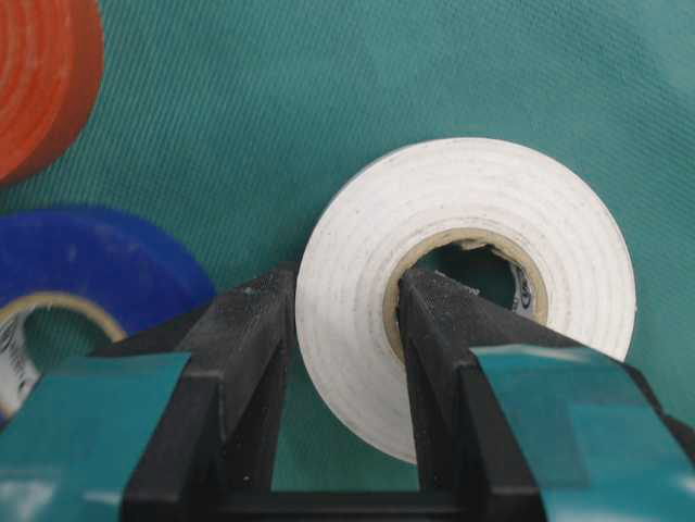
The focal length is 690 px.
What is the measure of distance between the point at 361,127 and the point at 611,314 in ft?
0.242

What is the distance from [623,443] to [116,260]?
121 mm

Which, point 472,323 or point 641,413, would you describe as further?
point 472,323

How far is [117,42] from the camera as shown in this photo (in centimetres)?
16.9

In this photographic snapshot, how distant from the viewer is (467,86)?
170mm

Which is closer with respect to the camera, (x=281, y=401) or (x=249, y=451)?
(x=249, y=451)

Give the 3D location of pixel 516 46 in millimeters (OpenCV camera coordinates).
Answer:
(43, -51, 168)

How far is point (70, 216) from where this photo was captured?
159 millimetres

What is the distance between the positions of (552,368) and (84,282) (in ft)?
0.371

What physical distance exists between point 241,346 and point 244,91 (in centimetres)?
8.4

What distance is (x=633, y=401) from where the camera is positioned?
80 millimetres

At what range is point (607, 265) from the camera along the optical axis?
0.140 m

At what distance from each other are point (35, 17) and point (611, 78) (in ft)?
0.442

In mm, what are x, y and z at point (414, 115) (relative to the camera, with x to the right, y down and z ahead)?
(19, -35, 172)

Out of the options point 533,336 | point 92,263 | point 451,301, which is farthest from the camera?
point 92,263

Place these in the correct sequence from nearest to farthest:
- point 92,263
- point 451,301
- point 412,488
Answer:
point 451,301 < point 92,263 < point 412,488

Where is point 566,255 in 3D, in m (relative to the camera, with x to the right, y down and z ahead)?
(0.046, 0.000, 0.140)

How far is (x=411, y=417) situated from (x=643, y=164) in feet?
0.287

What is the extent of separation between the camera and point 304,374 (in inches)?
7.25

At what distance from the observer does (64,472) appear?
0.232ft

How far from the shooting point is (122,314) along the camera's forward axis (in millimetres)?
163

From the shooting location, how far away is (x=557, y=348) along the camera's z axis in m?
0.101

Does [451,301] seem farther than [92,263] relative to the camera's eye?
No
